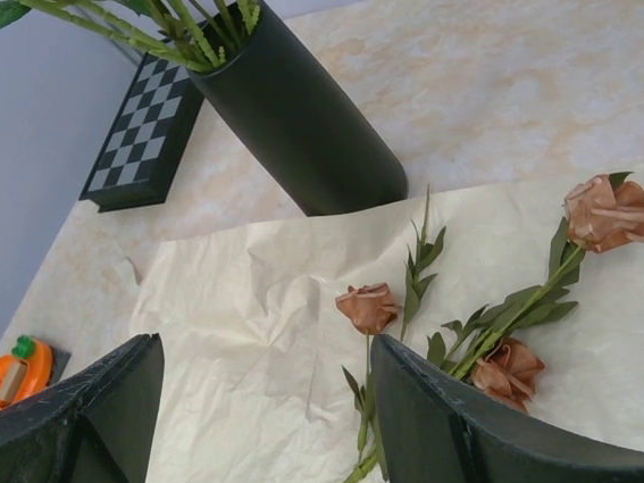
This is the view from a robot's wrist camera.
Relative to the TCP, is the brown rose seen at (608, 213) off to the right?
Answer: yes
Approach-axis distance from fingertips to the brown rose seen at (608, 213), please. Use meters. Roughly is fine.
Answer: Close to 0.12 m.
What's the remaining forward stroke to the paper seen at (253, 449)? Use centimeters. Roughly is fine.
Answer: 8 cm along the approach axis.
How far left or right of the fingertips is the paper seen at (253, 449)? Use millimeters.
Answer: 15 mm left, approximately.
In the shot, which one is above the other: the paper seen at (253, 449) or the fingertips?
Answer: The fingertips appear above the paper seen at (253, 449) in the shot.
